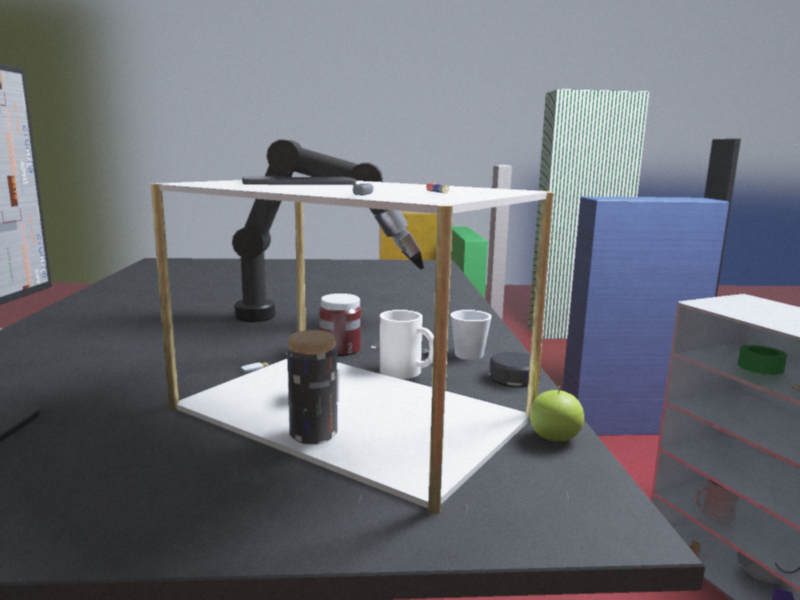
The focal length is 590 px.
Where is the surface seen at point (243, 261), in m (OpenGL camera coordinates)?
(-0.340, 0.084, -1.293)

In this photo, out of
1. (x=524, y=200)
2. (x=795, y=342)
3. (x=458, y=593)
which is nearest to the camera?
(x=458, y=593)

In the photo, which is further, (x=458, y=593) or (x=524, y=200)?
(x=524, y=200)

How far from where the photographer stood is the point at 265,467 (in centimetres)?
71.4

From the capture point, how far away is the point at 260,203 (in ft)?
4.13

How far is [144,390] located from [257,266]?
0.43 metres

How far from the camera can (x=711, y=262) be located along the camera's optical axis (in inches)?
96.82

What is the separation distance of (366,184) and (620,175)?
3.46 m

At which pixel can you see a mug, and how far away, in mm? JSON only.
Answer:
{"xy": [402, 344], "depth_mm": 984}

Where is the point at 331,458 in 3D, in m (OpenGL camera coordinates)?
(-0.083, -0.192, -0.721)

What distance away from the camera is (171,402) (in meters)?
0.86

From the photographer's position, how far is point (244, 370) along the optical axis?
1010 mm

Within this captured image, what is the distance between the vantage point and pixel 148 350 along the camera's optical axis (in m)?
1.11

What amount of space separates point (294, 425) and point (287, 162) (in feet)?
2.16

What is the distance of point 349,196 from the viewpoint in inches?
25.16

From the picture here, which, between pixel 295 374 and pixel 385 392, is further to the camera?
pixel 385 392

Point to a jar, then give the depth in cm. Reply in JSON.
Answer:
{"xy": [342, 321], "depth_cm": 107.9}

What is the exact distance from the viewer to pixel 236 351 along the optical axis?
1.12 meters

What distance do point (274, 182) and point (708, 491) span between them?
161.5 cm
